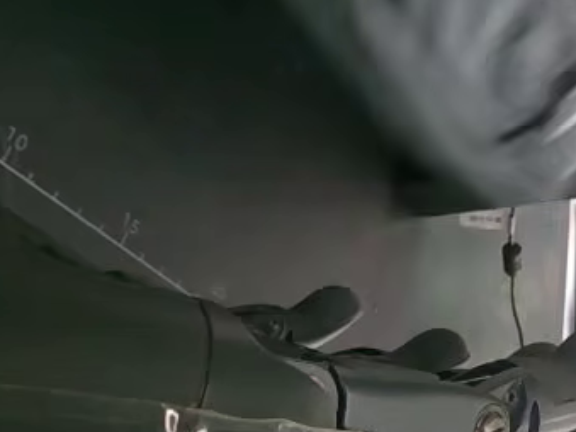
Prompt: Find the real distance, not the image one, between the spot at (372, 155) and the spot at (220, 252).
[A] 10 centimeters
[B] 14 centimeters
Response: [B] 14 centimeters

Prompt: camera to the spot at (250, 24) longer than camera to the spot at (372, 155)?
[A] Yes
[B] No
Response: [B] No

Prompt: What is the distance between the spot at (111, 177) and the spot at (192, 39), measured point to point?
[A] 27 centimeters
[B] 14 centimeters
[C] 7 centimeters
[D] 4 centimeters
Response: [C] 7 centimeters

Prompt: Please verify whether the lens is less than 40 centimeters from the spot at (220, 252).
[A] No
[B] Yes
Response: [B] Yes

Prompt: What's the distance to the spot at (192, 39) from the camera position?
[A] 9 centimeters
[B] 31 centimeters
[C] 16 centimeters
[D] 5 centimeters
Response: [B] 31 centimeters

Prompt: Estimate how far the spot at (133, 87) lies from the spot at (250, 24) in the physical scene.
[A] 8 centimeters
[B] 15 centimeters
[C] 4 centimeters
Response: [A] 8 centimeters

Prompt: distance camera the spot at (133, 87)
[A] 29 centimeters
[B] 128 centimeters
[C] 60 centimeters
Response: [A] 29 centimeters

